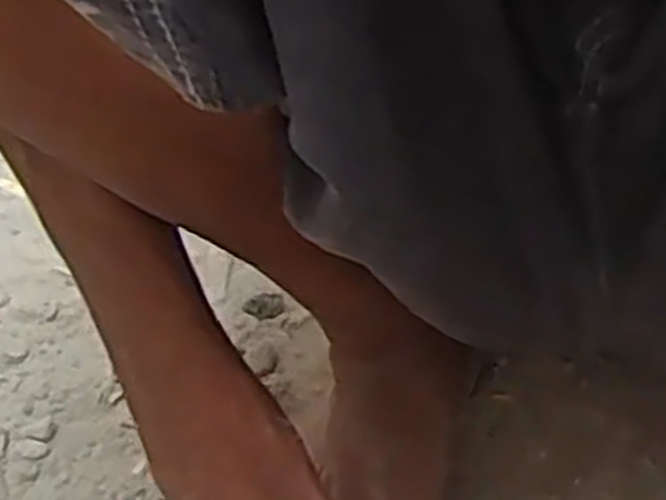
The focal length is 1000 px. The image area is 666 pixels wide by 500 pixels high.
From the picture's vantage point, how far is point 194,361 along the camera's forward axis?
325 millimetres

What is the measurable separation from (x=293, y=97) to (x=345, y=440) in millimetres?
219

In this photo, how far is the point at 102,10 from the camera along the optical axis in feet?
0.735

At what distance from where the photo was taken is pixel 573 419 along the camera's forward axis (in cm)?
49.5

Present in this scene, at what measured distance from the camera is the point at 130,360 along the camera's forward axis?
340mm

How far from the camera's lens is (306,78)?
0.816 feet

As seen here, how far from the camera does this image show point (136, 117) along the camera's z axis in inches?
10.63

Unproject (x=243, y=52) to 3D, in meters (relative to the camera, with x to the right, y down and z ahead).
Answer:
(-0.020, -0.044, 0.235)

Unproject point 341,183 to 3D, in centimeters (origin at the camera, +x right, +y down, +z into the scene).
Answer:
(0.3, -1.7, 27.5)

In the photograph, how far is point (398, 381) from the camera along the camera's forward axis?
1.419ft

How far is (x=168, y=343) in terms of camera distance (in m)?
0.329

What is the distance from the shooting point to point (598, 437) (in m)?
0.482

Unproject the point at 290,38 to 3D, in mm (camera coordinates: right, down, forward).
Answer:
(-10, -48, 240)
